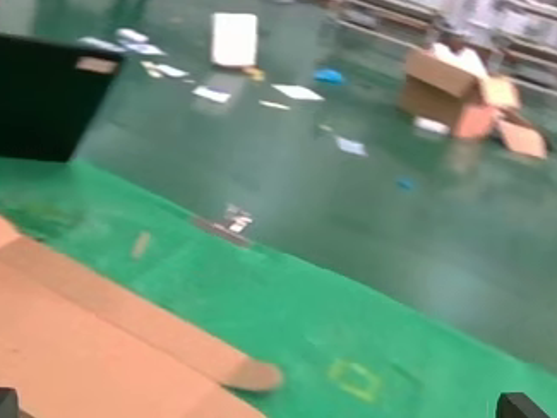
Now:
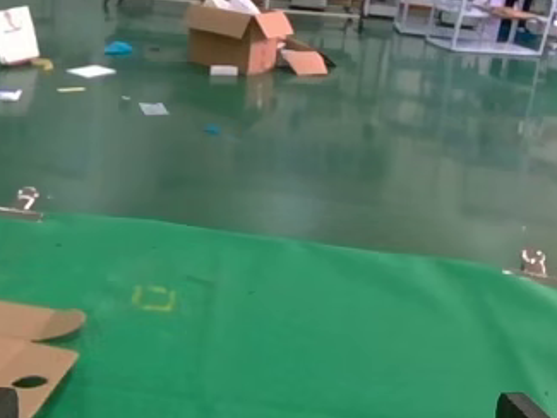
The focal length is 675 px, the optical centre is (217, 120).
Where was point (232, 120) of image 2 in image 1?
[425, 178]
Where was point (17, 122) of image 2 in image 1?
[213, 122]
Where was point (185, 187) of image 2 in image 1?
[362, 235]
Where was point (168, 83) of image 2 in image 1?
[370, 123]
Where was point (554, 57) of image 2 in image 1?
out of view
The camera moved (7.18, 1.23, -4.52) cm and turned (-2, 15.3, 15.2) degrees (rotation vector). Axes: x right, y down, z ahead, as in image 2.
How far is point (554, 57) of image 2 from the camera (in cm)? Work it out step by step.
In image 1: out of view, so can't triangulate
Depth by eye: about 506.3 cm
